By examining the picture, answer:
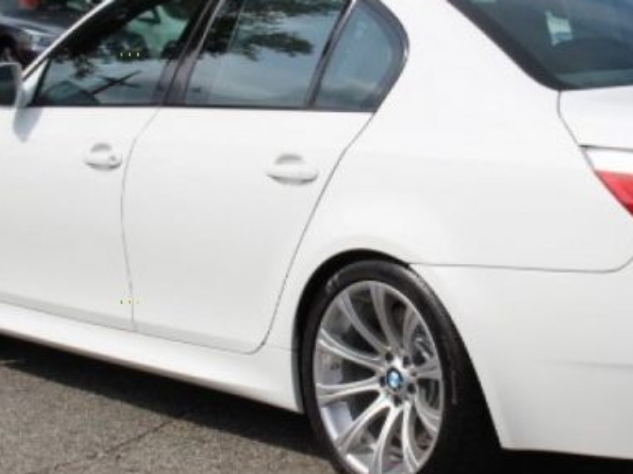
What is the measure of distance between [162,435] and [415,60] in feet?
5.39

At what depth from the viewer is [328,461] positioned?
535cm

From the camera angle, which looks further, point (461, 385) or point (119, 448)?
point (119, 448)

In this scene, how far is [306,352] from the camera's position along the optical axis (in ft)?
16.5

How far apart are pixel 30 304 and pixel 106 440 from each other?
2.29ft

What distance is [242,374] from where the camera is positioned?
5273 mm

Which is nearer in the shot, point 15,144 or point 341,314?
point 341,314

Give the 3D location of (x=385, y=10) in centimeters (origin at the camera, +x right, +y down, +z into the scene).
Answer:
(21, -67, 508)

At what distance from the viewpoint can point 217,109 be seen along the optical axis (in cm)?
544

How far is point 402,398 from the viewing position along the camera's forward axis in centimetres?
483

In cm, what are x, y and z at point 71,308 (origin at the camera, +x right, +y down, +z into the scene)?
(-83, 24, 595)

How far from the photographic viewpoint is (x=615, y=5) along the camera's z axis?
518 centimetres

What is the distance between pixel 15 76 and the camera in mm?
6346

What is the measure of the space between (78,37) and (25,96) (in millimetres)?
292

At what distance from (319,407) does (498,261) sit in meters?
0.87

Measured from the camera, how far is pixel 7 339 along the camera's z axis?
726 cm

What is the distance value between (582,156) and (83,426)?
2.30m

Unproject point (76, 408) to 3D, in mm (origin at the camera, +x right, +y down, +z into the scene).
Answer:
(-841, 605, 6123)

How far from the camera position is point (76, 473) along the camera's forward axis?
5.34m

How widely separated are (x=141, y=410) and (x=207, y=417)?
26 cm

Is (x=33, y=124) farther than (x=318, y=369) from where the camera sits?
Yes
